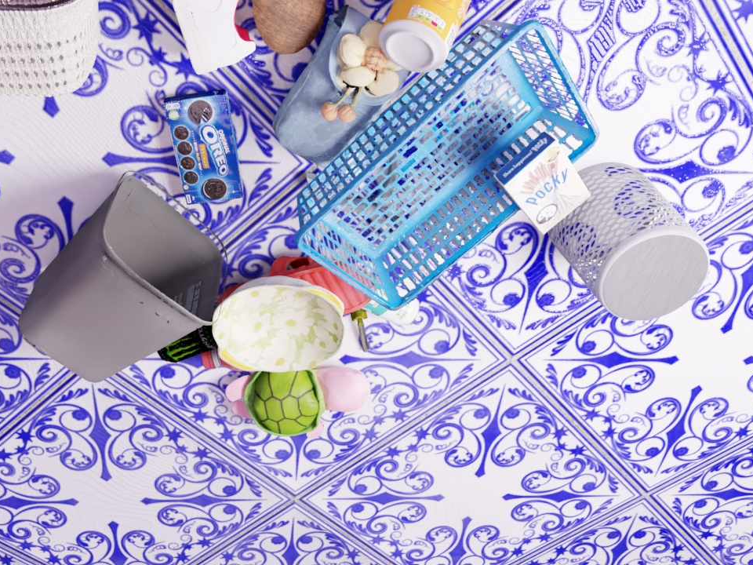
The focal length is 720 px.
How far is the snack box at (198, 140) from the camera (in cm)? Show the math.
Edges: (194, 93), (215, 202)
Actual span across the view ≈ 14.9 cm
Apparent span = √((215 - 194)² + (202 - 93)²) = 111 px
Depth = focal length · actual span / apparent span = 720 · 14.9 / 111 = 96.6 cm
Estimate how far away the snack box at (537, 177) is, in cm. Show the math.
Edges: (521, 150), (572, 212)
Actual span across the view ≈ 10.2 cm
Apparent span = √((572 - 521)² + (212 - 150)²) = 80 px
Depth = focal length · actual span / apparent span = 720 · 10.2 / 80 = 91.8 cm
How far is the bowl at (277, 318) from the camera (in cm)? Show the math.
Edges: (211, 325), (344, 325)
Actual span across the view ≈ 19.0 cm
Apparent span = 344 - 211 = 133 px
Depth = focal length · actual span / apparent span = 720 · 19.0 / 133 = 102.9 cm
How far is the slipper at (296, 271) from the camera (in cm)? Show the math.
Edges: (228, 287), (369, 302)
Actual span across the view ≈ 21.4 cm
Apparent span = √((369 - 228)² + (302 - 287)²) = 142 px
Depth = focal length · actual span / apparent span = 720 · 21.4 / 142 = 108.5 cm
